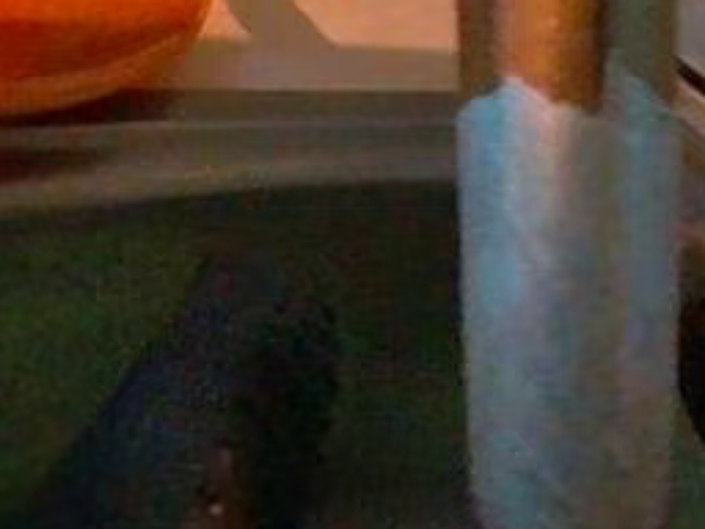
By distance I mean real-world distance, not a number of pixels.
Point (629, 508) and point (31, 183) are 20.1cm apart.
Between point (31, 183) and point (689, 9), the object deeper in the scene is point (689, 9).
Of point (304, 337) and point (629, 48), the one with the larger depth is point (304, 337).
Point (12, 345) and point (557, 469) sit about 20.9cm from each other.
Point (12, 345) is farther from the camera than point (629, 508) by 19.0cm.
The camera is separated from point (557, 469) by 6.0cm.
The 3D distance between point (689, 9) and point (629, 48) comes to 43.3cm.
